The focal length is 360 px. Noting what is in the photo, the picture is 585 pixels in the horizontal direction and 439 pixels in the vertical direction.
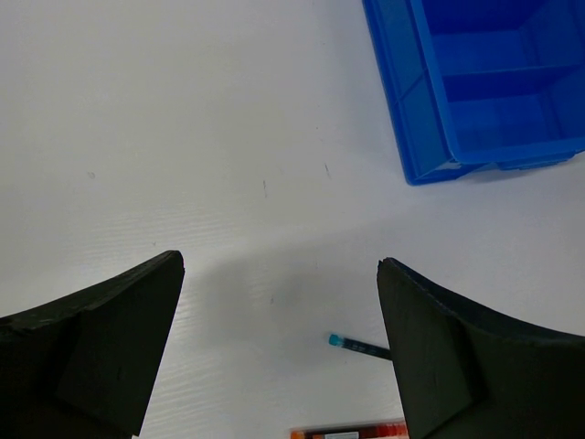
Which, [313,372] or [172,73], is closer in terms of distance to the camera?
[313,372]

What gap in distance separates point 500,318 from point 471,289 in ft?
1.008

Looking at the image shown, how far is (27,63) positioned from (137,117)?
0.360 feet

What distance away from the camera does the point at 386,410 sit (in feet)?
1.055

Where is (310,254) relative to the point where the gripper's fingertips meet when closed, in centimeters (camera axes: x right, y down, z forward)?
(2.3, 1.3, 18.7)

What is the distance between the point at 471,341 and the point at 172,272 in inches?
4.21

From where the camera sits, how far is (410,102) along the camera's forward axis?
33.8 centimetres

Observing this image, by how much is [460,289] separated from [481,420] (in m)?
0.314

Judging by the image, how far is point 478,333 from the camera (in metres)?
0.070

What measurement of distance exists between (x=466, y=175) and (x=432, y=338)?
13.29 inches

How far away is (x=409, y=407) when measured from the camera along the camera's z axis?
0.355ft

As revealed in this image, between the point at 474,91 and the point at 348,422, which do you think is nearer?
the point at 348,422

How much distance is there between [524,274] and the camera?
37.1cm

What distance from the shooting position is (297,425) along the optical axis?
12.07 inches

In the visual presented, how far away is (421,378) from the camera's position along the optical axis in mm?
97

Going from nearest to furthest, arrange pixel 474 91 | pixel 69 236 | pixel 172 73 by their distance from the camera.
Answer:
pixel 69 236, pixel 172 73, pixel 474 91

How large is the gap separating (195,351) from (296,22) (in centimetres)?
34.4

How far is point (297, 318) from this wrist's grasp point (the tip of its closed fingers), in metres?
0.188

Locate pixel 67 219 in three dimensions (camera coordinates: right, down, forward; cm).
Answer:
(-19.4, -0.3, 30.7)

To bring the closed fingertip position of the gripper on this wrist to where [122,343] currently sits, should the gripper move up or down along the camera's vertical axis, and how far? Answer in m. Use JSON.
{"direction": "down", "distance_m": 0.017}

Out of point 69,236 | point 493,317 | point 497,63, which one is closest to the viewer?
point 493,317

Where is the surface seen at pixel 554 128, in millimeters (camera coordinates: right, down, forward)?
(293, -106, 398)

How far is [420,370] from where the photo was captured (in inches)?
3.90

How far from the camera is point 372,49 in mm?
391

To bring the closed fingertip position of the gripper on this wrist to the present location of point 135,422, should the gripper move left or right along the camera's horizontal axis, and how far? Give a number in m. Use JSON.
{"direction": "left", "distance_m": 0.042}

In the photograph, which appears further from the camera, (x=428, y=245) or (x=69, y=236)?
(x=428, y=245)

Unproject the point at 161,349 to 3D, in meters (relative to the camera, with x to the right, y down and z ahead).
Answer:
(-0.047, 0.046, 0.129)
